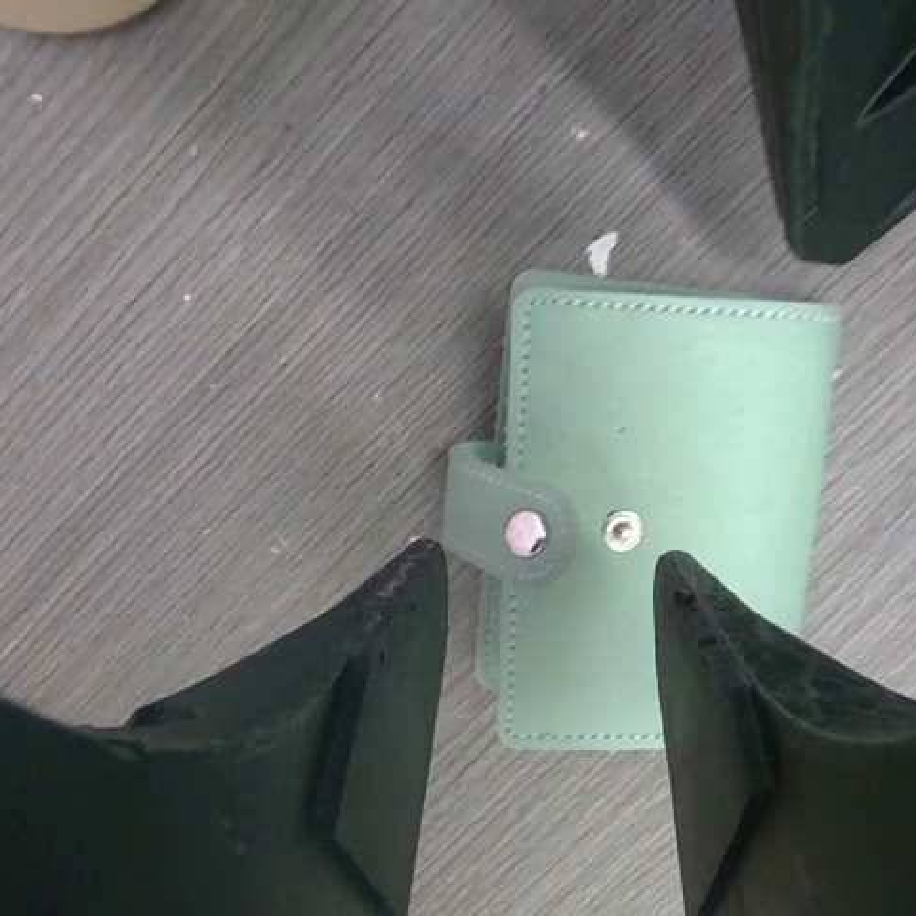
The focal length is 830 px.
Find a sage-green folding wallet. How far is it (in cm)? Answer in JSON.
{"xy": [653, 458], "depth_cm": 18.1}
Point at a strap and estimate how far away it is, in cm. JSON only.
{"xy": [491, 495], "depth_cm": 17.4}
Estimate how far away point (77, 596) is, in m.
0.202
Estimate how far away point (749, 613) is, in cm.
10.8
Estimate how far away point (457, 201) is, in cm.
19.0
